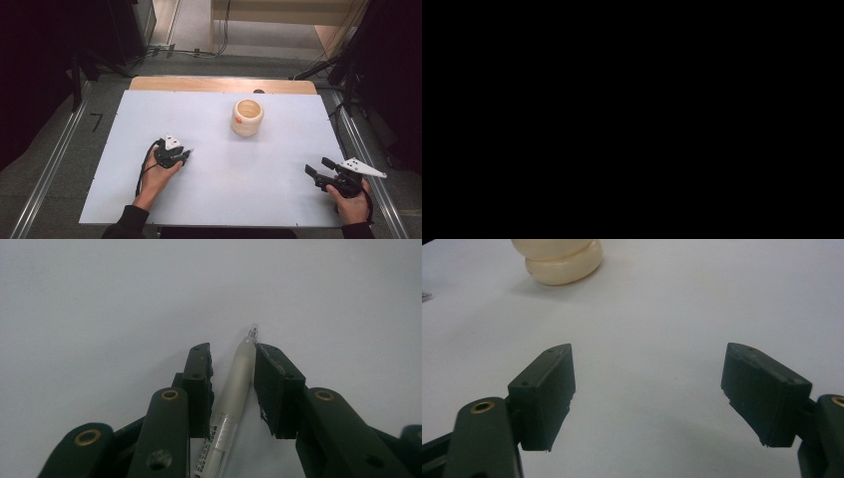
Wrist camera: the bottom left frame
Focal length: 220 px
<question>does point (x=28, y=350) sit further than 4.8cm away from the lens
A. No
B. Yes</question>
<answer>B</answer>
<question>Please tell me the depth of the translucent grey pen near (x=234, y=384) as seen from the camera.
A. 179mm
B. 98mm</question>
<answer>B</answer>
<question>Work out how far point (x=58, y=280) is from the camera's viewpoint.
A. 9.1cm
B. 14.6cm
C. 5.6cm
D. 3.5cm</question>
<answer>B</answer>
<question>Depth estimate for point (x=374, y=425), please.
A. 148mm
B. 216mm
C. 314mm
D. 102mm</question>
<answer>D</answer>
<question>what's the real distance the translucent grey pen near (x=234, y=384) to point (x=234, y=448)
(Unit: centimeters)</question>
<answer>2.9cm.</answer>
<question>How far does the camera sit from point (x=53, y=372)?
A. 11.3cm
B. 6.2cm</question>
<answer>A</answer>
